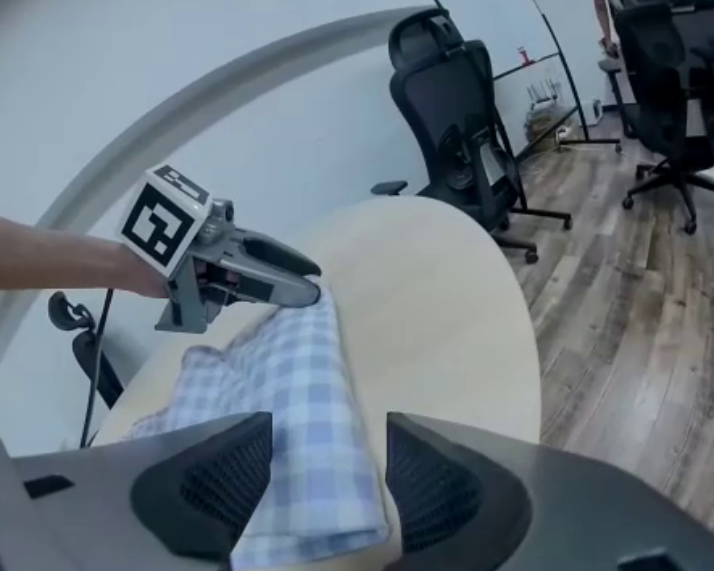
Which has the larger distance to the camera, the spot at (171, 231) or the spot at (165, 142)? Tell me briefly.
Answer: The spot at (165, 142).
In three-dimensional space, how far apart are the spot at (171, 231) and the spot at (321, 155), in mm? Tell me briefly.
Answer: Straight line: 1178mm.
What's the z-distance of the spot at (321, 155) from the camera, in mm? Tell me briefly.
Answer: Depth: 1158mm.
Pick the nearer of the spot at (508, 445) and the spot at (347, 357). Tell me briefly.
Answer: Looks like the spot at (508, 445).
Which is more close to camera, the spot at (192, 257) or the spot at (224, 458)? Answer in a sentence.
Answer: The nearer one is the spot at (224, 458).
